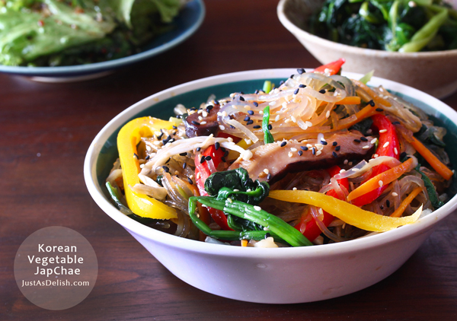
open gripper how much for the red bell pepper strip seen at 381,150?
0.4 inches

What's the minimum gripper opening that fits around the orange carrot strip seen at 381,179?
0.2 inches

